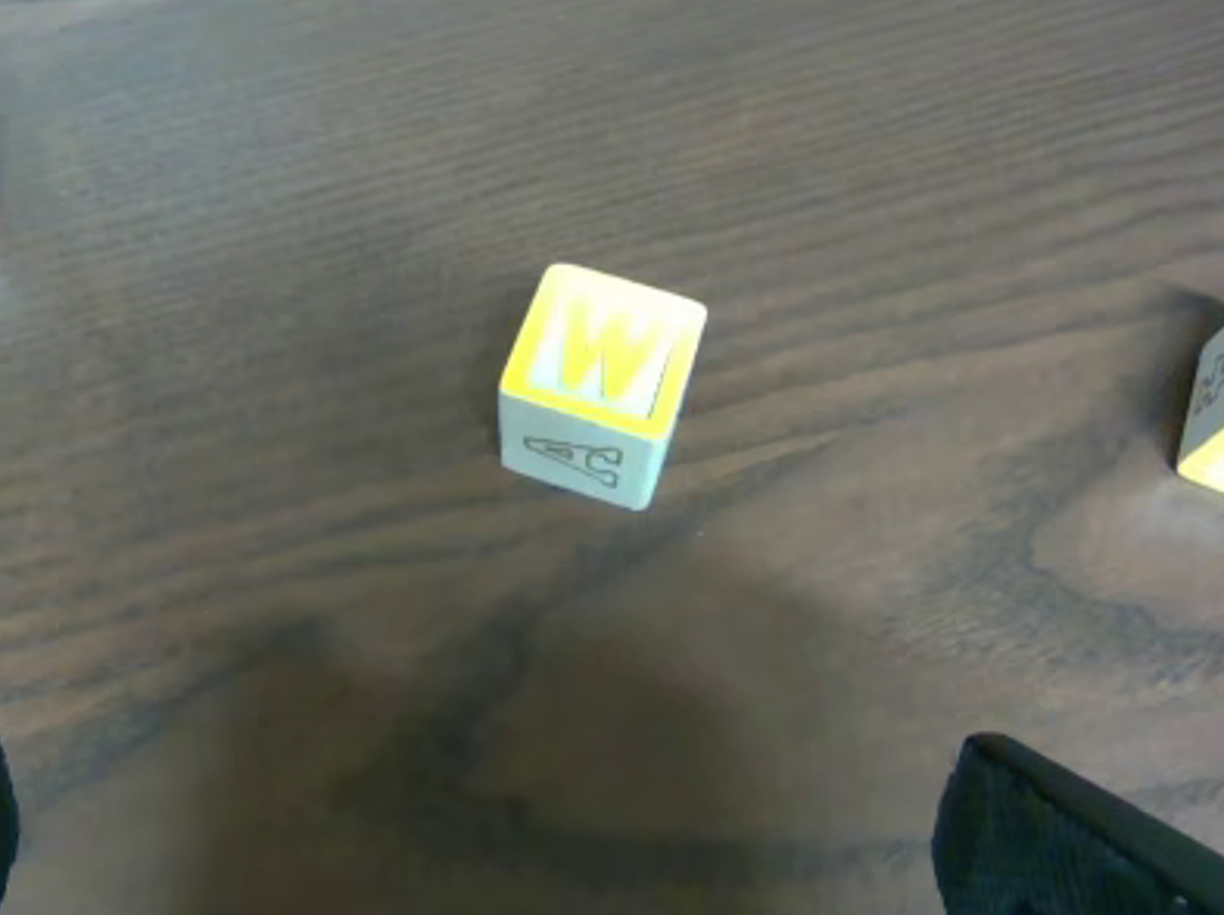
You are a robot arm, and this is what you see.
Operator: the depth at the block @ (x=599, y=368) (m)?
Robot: 0.174
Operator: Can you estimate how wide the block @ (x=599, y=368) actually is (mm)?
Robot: 29
